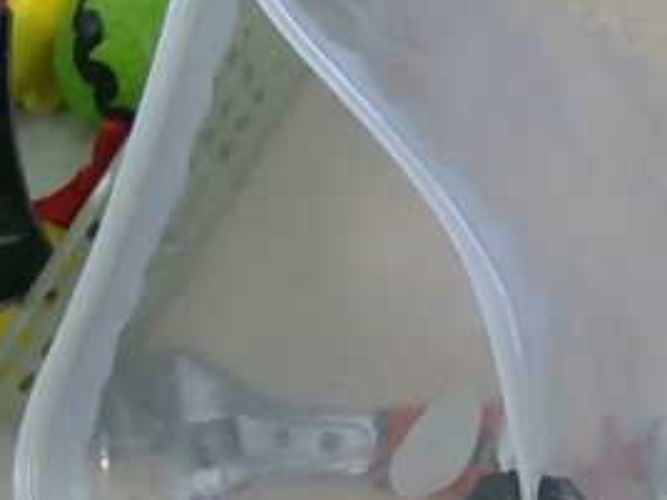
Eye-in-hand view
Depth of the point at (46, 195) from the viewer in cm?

around 52.8 cm

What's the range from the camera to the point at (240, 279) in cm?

around 47.9 cm

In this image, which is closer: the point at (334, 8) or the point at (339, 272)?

the point at (334, 8)

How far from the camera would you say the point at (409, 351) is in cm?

around 43.8 cm

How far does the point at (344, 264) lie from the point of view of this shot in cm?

around 46.4 cm

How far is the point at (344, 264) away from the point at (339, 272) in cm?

around 0.4 cm

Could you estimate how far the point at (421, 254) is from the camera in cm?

around 45.4 cm

